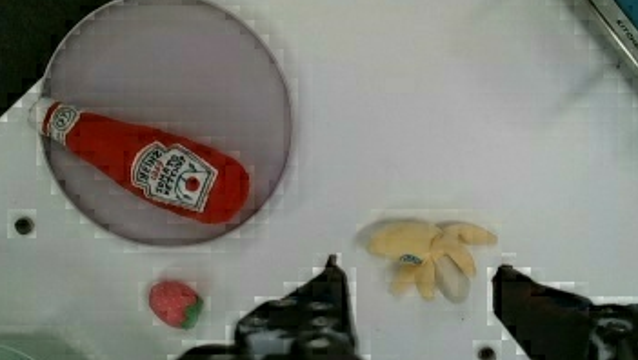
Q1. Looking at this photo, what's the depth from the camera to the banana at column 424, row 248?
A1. 22.2 inches.

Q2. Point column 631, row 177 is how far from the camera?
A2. 22.8 inches.

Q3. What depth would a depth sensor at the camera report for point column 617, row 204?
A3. 22.8 inches.

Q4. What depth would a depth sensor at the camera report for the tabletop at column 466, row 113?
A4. 22.8 inches.

